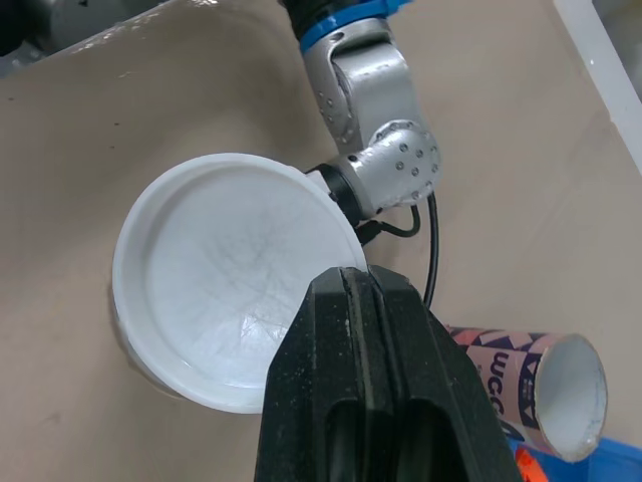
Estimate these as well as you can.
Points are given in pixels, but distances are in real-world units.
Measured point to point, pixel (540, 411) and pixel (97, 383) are 25.2 centimetres apart.
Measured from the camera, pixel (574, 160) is 49.3 centimetres away.
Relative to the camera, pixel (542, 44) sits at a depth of 48.2 centimetres.
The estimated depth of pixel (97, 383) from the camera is 22.8 centimetres.
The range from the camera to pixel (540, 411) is 21.0 centimetres.
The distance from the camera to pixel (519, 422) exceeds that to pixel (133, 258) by 11.6 centimetres.
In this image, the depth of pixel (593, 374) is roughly 22.8 centimetres.
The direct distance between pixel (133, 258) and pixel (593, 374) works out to 25.6 centimetres.
